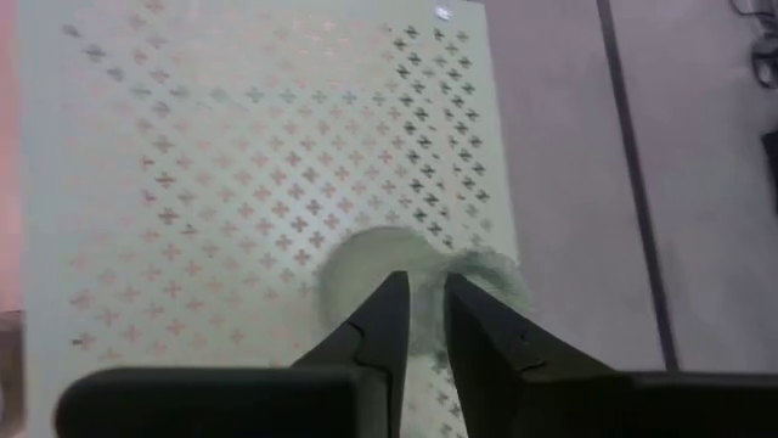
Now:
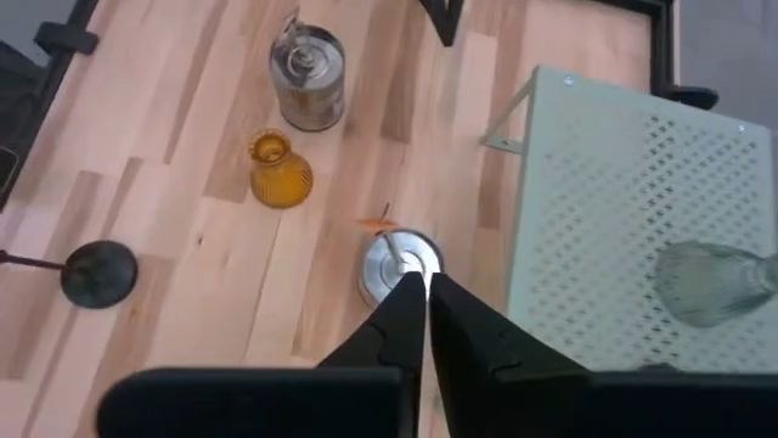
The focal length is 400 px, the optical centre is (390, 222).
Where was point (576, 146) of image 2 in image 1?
[139, 113]
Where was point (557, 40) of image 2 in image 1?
out of view
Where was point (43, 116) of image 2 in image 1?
out of view
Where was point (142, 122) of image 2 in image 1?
out of view
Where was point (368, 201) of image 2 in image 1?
out of view
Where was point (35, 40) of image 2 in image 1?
out of view
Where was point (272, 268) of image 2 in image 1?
out of view
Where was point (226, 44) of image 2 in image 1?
out of view
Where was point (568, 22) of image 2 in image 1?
out of view
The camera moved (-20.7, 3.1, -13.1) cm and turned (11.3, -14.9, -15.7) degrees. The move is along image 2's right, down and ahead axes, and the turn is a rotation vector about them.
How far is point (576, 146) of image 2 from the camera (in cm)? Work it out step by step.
Same point in image 1: (139, 113)
Lens distortion: small
With the camera's turn undone = (139, 113) rotated by (-11.3, 14.9, 15.7) degrees = (294, 160)
Disparity in x = 294 - 576 = -282 px
Pixels from centre = 294 - 390 = -96 px
Depth = (focal length × move right - pixels from centre × move ahead) / disparity = (400 × (-20.7) - (-96) × (-13.1)) / (-282) = (-8280 - 1257.6) / (-282) = -9537.6 / (-282) = 33.8 cm
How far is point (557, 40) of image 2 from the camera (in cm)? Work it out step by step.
Same point in image 1: out of view, so can't triangulate
Depth ≈ 54.9 cm
